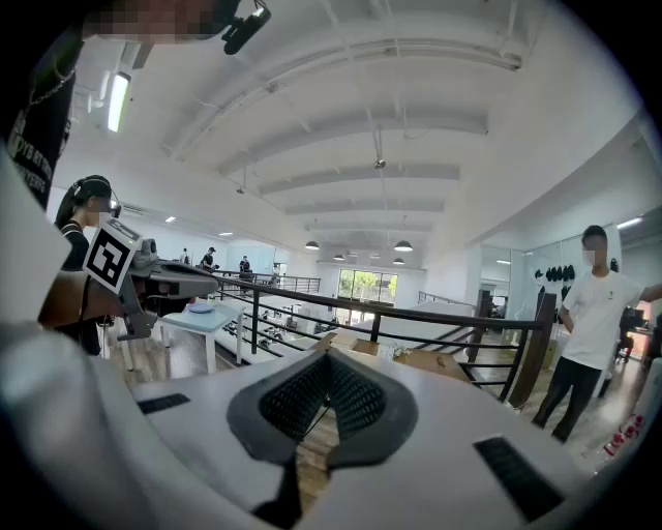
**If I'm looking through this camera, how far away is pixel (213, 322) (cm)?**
104cm

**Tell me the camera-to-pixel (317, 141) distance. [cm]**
227cm

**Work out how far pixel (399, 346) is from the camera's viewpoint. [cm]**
99cm

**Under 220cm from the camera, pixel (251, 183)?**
Nope

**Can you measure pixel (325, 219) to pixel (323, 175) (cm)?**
229cm

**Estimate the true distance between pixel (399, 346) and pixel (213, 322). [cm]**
143cm

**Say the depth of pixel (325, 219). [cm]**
597cm

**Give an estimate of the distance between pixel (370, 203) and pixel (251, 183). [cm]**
383cm

